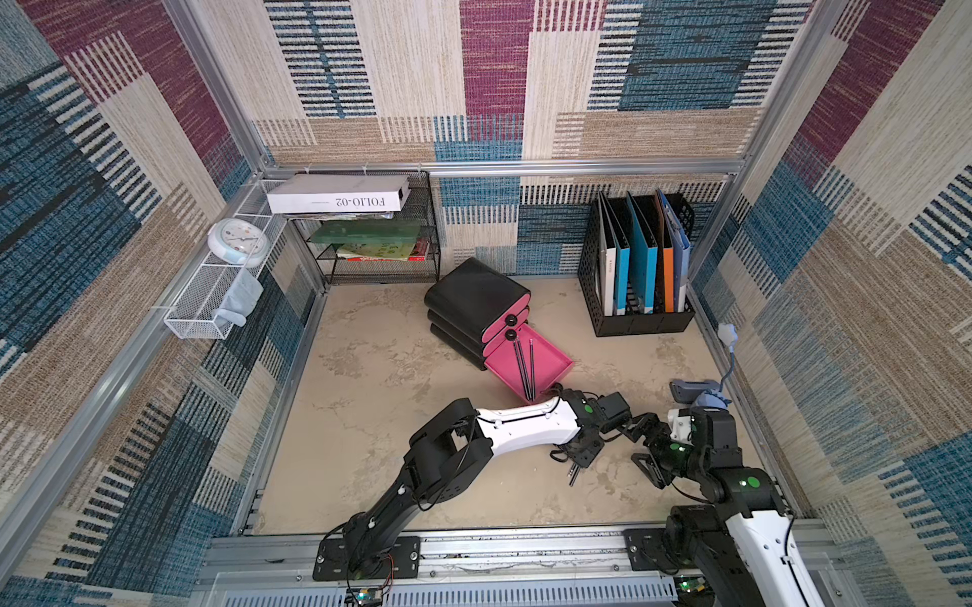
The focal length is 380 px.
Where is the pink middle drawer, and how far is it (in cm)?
(498, 339), 94.8 cm
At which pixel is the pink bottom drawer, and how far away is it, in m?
(551, 362), 1.019 m
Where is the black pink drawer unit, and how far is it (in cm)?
(487, 325), 88.5 cm
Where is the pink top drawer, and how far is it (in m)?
(511, 313), 0.924 m
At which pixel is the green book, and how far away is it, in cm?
(336, 233), 100.0 cm
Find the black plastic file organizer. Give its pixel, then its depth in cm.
(629, 272), 92.0 cm
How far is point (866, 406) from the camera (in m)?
0.681
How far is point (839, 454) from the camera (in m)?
0.741
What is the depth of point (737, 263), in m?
1.031
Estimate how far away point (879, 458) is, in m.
0.663
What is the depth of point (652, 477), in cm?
72.4
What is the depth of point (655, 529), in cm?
77.3
